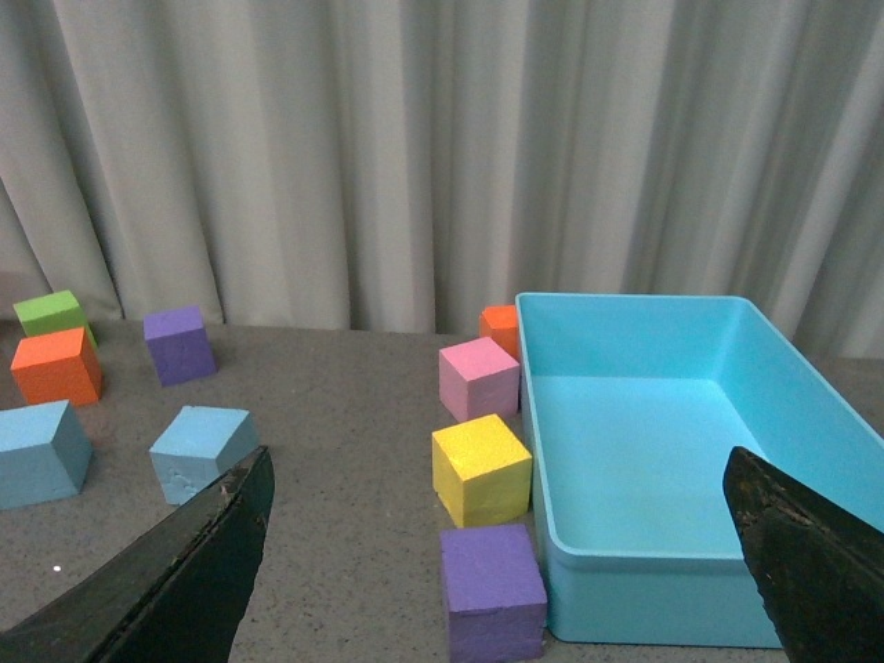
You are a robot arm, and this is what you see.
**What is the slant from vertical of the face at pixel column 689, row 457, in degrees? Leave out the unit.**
90

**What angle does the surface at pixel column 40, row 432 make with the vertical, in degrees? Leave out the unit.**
89

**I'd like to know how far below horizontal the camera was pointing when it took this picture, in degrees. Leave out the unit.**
29

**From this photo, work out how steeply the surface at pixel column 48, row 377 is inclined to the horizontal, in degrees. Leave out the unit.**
88

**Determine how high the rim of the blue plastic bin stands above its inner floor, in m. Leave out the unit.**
0.097

